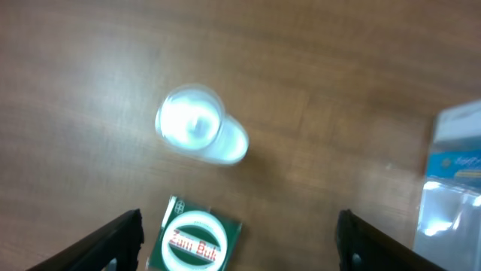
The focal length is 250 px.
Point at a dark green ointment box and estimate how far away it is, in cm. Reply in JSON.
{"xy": [196, 242], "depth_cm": 20.9}
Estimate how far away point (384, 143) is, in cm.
25.7
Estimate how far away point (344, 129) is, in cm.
25.7
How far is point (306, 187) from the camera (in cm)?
24.7
